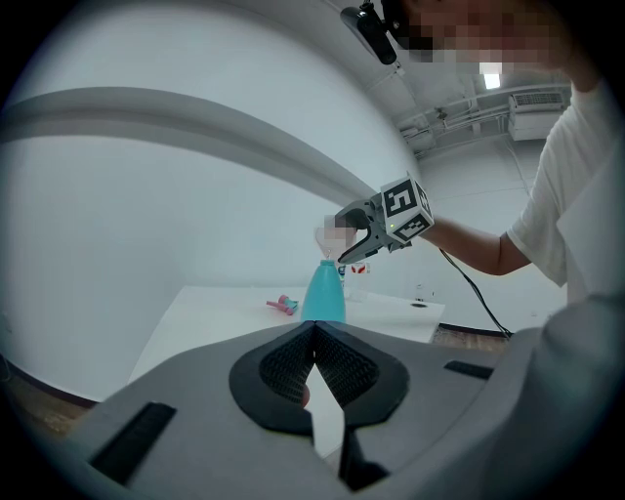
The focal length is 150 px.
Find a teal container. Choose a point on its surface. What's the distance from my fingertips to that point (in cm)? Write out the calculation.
Where the fingertips would meet: at (323, 317), depth ≈ 11.0 cm
Teal container: at (324, 303), depth ≈ 23.2 cm
Forward = object depth − fingertip depth = 23.2 − 11.0 = 12.2 cm
Right of the fingertips ≈ 1.1 cm
Down from the fingertips ≈ 3.5 cm
Total distance = √(forward² + right² + down²) = √(12.2² + 1.1² + 3.5²) = 12.7 cm
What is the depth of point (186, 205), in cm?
48.9
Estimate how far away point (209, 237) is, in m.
0.549
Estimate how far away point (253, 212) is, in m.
0.670
